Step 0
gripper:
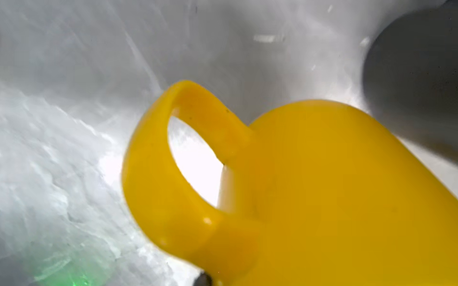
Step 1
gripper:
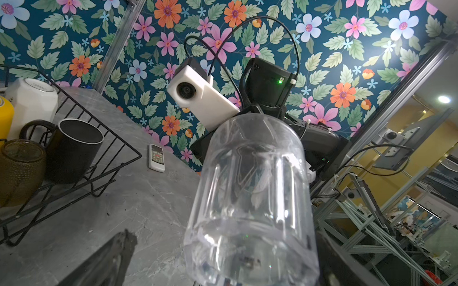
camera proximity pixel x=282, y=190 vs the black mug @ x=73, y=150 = Pixel x=282, y=190.
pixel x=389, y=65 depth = 0.674 m.
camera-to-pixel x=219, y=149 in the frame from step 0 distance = 0.116 m.
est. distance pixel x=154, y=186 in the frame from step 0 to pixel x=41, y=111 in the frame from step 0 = 0.162 m.
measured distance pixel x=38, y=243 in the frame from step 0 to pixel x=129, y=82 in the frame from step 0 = 0.116 m.
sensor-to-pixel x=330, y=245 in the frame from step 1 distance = 0.089 m.
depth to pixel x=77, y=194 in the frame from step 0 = 0.208 m.
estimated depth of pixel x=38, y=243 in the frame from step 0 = 0.215 m.
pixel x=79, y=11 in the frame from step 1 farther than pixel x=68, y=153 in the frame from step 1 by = 0.250 m.
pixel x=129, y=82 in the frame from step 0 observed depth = 0.193 m.
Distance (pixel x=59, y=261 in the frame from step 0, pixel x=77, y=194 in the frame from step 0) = 0.046 m.
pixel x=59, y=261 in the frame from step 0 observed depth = 0.219 m.
